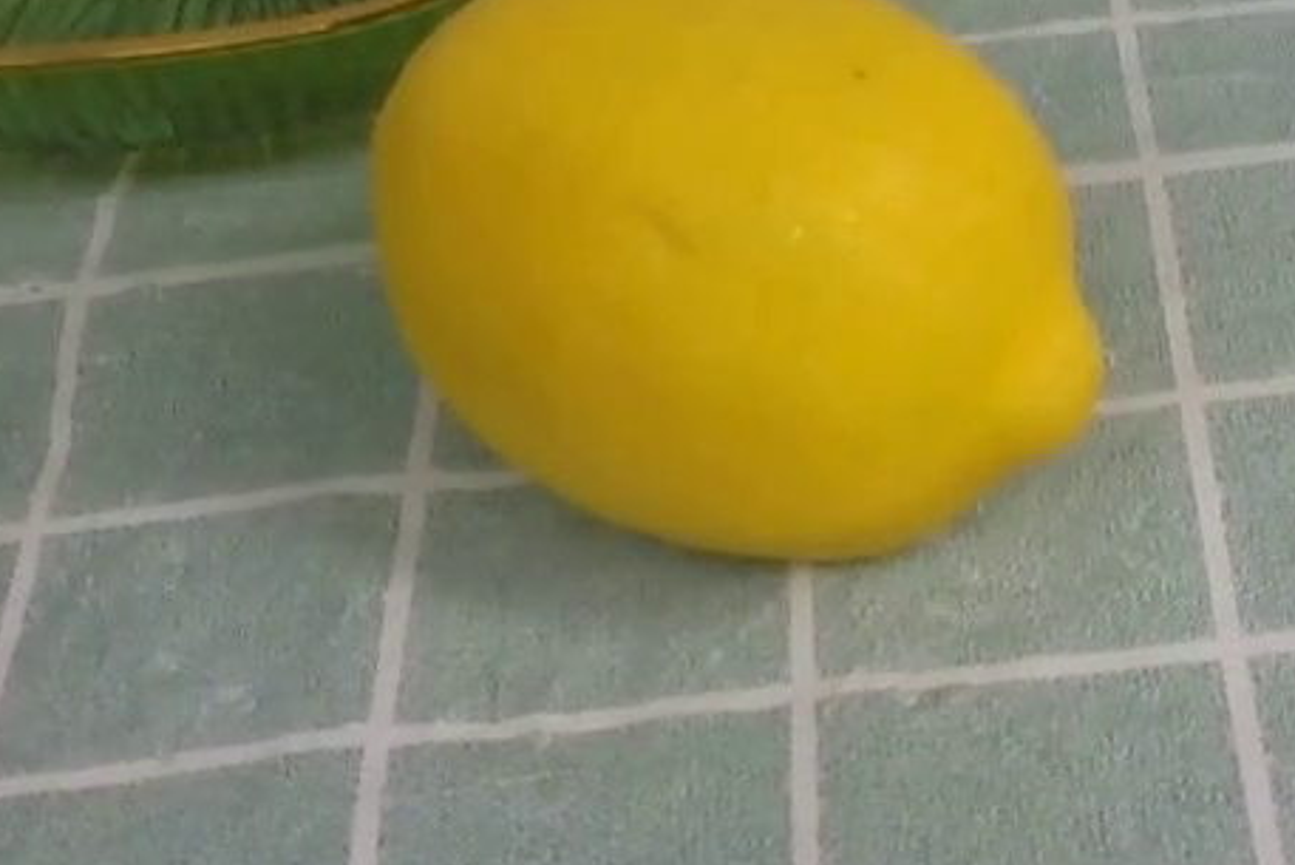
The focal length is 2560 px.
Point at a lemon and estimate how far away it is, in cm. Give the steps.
Position in the image: (721, 197)
Edge pixels: (397, 322), (1060, 183)
Apparent size = √((1060 - 397)² + (322 - 183)²) = 677 px
Actual size ≈ 7.6 cm
Distance from the camera = focal length · actual size / apparent size = 2560 · 7.6 / 677 = 28.7 cm
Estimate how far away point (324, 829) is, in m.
0.285
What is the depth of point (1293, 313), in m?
0.324
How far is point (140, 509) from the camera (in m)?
0.327
